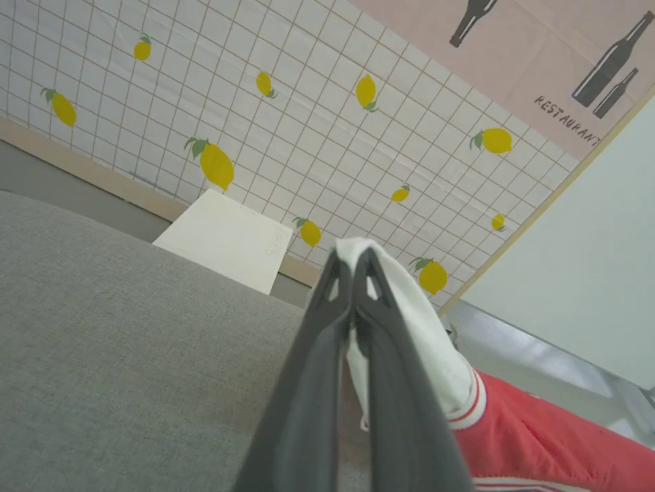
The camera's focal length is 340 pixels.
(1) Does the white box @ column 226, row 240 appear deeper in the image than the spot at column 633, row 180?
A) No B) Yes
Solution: A
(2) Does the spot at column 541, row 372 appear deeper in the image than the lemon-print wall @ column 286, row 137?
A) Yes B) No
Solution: A
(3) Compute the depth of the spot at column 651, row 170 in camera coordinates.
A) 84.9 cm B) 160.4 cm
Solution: A
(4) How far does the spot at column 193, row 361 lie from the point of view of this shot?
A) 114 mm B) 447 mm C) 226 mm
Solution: C
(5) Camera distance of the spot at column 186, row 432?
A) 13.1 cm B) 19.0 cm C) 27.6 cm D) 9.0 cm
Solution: B
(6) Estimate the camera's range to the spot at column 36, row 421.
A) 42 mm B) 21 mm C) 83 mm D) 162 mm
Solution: D
